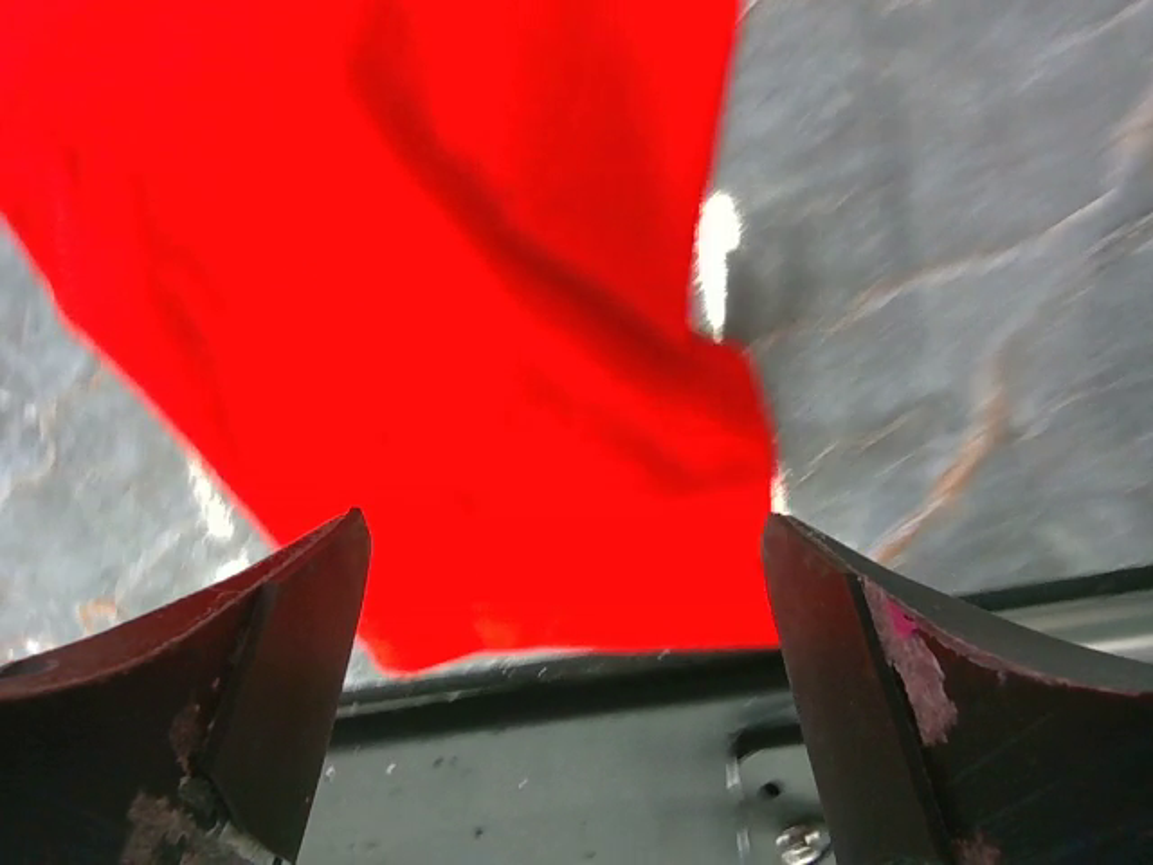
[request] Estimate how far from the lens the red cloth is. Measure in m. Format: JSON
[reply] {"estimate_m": 0.170}
